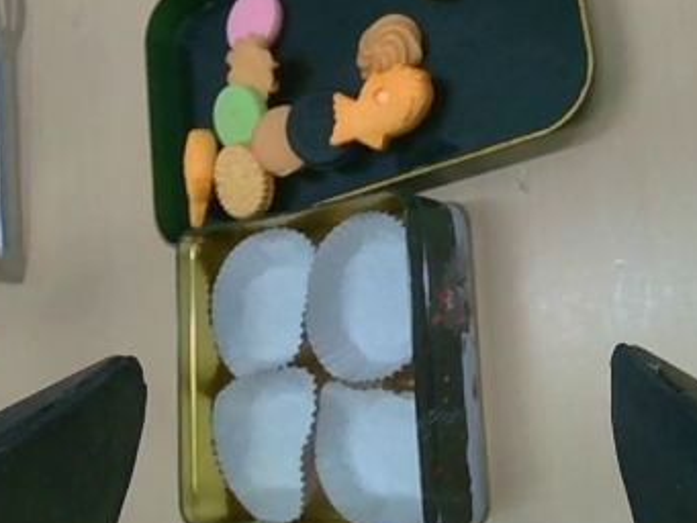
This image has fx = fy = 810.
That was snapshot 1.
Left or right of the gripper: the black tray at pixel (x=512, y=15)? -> To reach the black tray at pixel (x=512, y=15), the hand has to go right.
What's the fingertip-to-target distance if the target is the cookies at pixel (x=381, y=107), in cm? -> The cookies at pixel (x=381, y=107) are located 29.9 centimetres from the end effector's fingertips.
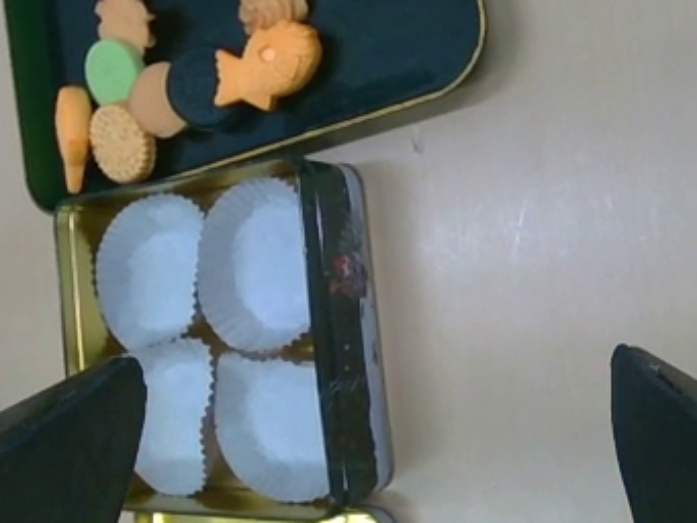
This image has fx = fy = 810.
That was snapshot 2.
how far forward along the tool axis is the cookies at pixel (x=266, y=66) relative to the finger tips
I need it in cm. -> Projected onto the approach axis, the distance from the fingertips to the cookies at pixel (x=266, y=66) comes to 26.0 centimetres.
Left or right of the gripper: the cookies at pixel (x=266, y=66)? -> The lateral correction needed for the cookies at pixel (x=266, y=66) is to the left.
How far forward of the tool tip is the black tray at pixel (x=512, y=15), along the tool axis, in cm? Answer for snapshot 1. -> Depth-wise, along the approach, the black tray at pixel (x=512, y=15) lies in front of the fingers by 28.3 centimetres.
